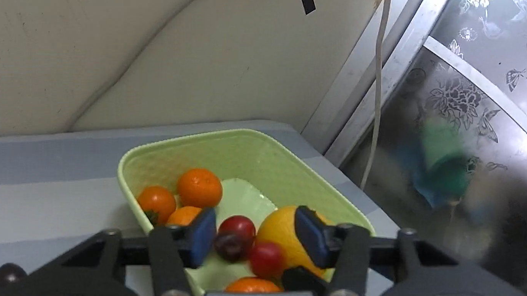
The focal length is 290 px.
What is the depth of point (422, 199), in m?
0.470
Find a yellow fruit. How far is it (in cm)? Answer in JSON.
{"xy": [276, 230], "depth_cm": 20.3}
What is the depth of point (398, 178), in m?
0.503
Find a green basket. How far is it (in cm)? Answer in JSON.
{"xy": [249, 155], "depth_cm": 30.1}
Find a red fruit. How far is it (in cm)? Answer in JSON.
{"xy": [266, 257], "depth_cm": 18.1}
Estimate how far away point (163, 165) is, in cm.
22.7
